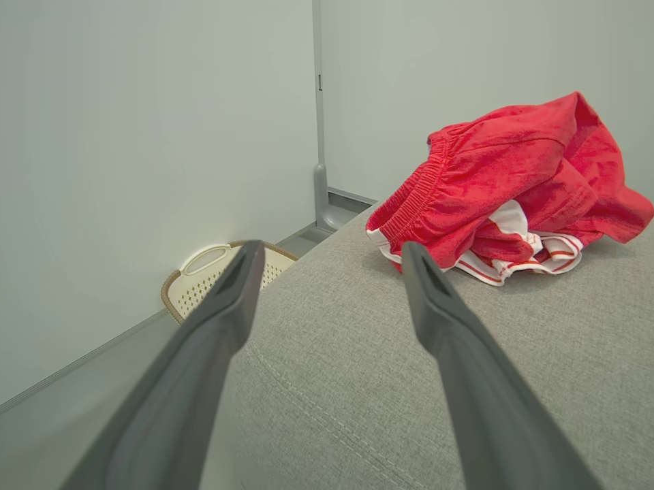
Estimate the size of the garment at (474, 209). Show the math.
True span: about 24.9 cm
Edge pixels: (376, 243), (623, 159)
Apparent span = sqrt((623 - 376)^2 + (243 - 159)^2) = 261 px
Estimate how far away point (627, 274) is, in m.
0.289
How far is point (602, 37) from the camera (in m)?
0.602
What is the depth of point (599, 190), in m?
0.299
